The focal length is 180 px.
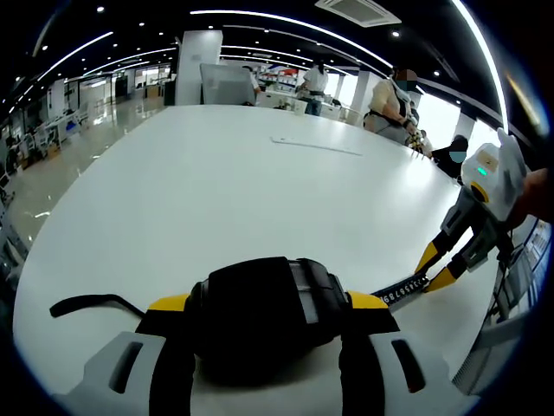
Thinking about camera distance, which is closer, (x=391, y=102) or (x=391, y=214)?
(x=391, y=214)

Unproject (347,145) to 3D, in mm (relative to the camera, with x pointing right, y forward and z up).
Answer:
(275, 608, 251)

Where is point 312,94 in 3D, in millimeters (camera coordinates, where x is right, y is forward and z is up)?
(563, 2179, 1696)

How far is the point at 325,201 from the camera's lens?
0.28m

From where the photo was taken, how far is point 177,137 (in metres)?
0.41

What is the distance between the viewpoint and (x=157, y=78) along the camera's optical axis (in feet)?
10.61

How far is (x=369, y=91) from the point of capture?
13.899 feet

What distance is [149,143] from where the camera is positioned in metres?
0.36

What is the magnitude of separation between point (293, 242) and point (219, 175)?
0.17 m

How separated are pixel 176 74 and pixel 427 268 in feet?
16.23

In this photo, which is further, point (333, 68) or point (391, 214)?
point (333, 68)

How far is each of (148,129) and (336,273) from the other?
0.64 metres

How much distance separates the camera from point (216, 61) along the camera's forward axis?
3083 millimetres

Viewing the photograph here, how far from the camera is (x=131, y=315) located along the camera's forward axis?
101 mm

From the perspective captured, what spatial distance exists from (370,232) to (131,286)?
304 mm

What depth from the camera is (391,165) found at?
55.8 centimetres

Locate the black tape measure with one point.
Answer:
(260,319)

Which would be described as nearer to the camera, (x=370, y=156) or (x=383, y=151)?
(x=370, y=156)
